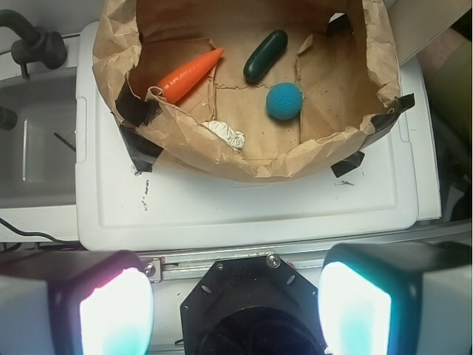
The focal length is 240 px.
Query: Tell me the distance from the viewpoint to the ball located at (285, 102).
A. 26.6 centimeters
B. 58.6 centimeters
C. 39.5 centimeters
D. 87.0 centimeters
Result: A. 26.6 centimeters
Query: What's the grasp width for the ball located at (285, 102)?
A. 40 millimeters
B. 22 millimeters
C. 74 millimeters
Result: A. 40 millimeters
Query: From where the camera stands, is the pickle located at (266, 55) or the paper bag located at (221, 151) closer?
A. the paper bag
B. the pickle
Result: A. the paper bag
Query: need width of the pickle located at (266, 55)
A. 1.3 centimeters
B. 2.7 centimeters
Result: B. 2.7 centimeters
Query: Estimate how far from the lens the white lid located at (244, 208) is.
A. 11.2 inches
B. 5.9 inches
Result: A. 11.2 inches
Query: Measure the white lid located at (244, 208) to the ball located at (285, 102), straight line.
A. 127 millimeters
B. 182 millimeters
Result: A. 127 millimeters
